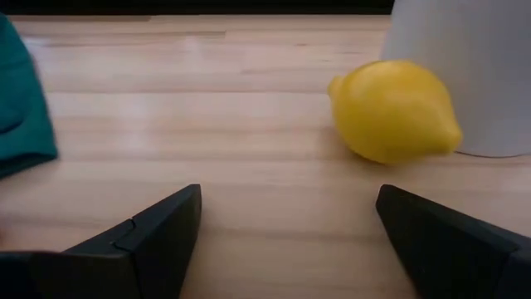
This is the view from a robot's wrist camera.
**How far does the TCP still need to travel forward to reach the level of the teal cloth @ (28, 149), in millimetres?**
approximately 16 millimetres

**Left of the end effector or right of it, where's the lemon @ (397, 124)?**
right

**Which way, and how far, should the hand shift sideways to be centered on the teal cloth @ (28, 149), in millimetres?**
left by 115 millimetres

